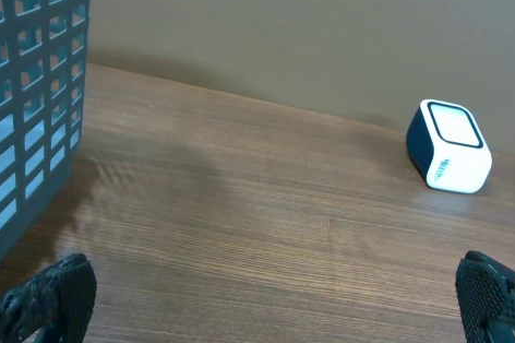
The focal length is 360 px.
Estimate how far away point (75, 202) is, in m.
0.327
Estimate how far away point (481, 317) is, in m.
0.082
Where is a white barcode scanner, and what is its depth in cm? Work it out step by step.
Pixel: (445, 142)
Edges: (406, 139), (489, 153)
Span in the image = sqrt((489 - 406)^2 + (153 - 139)^2) = 84 px
True span ≈ 11.5 cm
Distance from the camera = focal length * true span / span in the image = 360 * 11.5 / 84 = 49.3 cm
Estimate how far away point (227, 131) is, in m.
0.499
